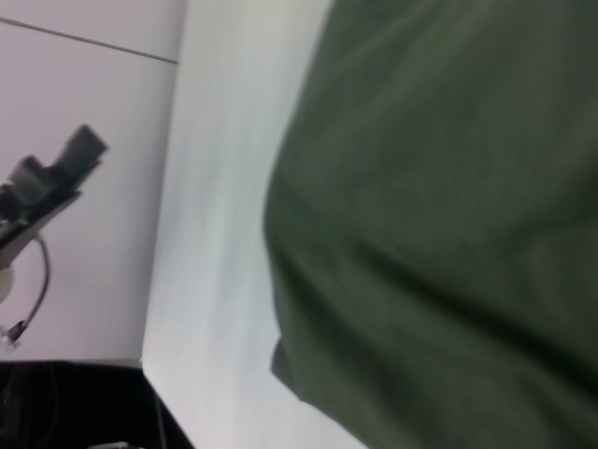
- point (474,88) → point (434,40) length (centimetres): 4
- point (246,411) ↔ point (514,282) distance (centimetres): 29
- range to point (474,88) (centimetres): 26
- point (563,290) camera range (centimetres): 21
